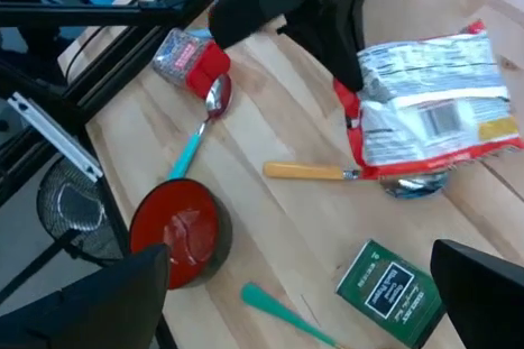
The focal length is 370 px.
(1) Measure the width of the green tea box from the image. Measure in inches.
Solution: Maybe 2.2 in.
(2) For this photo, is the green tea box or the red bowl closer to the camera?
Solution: The green tea box, I think.
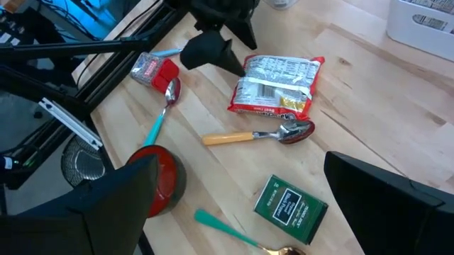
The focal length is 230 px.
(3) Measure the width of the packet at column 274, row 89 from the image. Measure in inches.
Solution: Maybe 4.7 in.
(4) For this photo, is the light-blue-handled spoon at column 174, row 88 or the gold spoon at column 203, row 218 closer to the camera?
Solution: The gold spoon, I think.
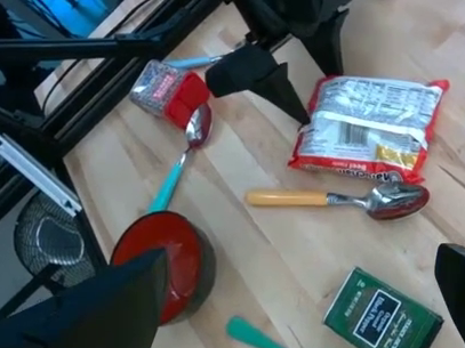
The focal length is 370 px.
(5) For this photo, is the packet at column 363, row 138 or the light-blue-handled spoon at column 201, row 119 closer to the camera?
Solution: The packet, I think.
